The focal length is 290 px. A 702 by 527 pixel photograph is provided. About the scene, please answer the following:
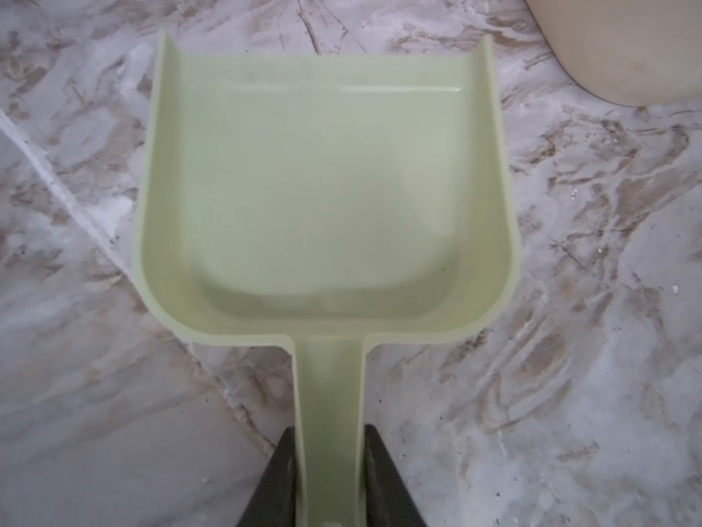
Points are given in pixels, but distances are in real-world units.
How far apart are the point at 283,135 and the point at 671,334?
191 millimetres

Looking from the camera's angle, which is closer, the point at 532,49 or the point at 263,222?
the point at 263,222

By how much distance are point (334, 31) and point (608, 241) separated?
0.169 m

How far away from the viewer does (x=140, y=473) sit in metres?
0.100

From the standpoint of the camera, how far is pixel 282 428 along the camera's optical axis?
0.111 meters

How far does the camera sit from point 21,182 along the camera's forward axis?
12.3 cm

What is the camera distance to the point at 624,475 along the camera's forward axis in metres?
0.123

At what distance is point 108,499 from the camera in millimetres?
97

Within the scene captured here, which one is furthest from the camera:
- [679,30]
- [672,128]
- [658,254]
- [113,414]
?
[672,128]

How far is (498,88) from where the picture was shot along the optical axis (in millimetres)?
166

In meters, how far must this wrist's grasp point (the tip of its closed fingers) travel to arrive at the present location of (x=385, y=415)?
0.034

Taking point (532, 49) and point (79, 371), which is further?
point (532, 49)

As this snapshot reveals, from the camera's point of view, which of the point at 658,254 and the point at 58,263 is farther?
the point at 658,254

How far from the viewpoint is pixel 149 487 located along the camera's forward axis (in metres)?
0.100

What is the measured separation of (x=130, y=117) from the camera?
0.137 meters

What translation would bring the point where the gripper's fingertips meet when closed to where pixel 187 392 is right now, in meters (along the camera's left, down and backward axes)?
(0.056, -0.008, -0.019)

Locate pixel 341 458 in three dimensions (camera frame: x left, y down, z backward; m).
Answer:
(0.003, 0.050, -0.079)

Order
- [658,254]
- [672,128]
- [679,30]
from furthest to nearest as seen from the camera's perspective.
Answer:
[672,128] > [658,254] > [679,30]

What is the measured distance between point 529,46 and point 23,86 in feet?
0.852

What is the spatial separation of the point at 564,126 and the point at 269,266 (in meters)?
0.164

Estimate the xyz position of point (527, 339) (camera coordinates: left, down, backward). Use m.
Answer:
(-0.075, 0.031, -0.132)

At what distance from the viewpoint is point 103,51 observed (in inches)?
5.70

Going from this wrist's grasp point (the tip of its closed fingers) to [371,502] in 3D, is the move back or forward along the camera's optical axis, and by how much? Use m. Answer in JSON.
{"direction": "back", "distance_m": 0.017}

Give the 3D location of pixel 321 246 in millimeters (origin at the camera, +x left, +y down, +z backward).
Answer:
(13, -6, -126)

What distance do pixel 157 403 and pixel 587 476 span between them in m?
0.171

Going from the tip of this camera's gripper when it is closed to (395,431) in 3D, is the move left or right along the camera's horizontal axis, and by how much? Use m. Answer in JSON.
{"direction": "right", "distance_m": 0.026}

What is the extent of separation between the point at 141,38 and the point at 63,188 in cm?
8.3
